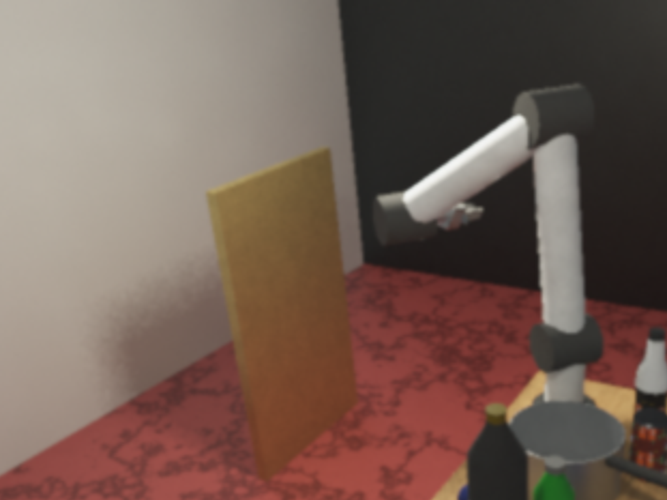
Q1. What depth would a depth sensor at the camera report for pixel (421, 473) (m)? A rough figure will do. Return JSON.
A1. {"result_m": 2.6}

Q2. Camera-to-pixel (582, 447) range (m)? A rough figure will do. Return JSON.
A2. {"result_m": 1.4}

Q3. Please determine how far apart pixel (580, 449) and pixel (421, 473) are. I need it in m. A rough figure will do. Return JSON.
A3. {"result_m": 1.3}

